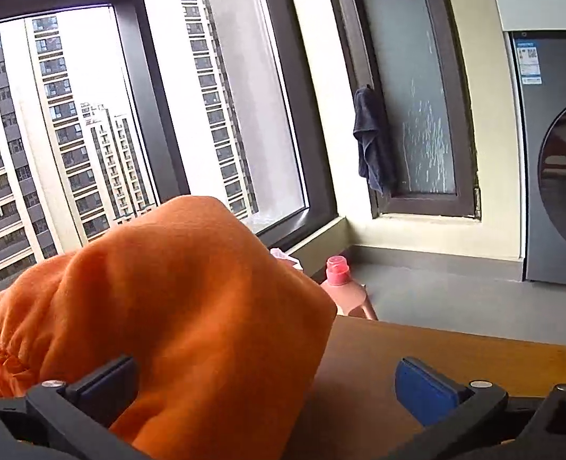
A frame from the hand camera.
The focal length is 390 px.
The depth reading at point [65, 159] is 0.9 metres.
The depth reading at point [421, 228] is 1.5 metres.
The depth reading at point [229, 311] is 0.2 metres.
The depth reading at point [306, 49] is 1.5 metres.
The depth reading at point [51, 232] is 0.9 metres.
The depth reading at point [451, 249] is 1.5 metres.
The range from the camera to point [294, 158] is 1.7 metres.
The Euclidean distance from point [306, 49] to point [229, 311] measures 1.5 metres.
